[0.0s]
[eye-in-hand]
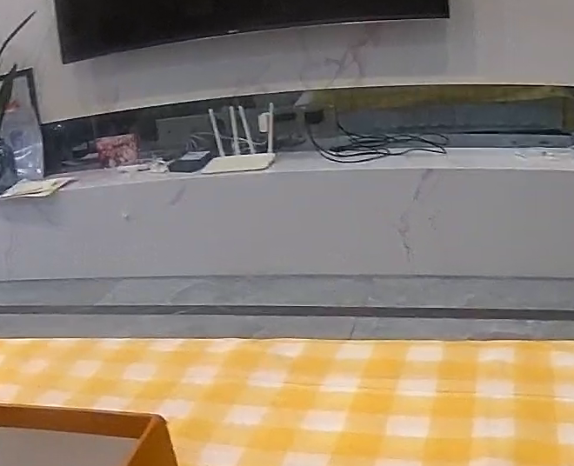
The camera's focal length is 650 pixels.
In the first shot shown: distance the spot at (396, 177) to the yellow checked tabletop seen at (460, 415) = 122 centimetres.
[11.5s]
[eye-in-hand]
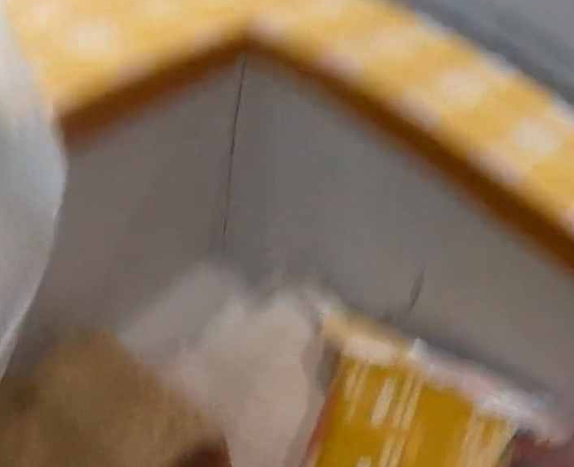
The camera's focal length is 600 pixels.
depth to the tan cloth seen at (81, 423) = 16 centimetres.
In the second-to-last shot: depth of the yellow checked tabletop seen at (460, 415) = 44 centimetres.
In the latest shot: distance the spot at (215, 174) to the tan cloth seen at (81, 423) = 10 centimetres.
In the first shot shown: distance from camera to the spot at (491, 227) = 159 centimetres.
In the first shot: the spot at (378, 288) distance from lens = 165 centimetres.
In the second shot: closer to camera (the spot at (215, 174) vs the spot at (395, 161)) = The spot at (395, 161).
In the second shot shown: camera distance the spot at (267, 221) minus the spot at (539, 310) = 6 centimetres.
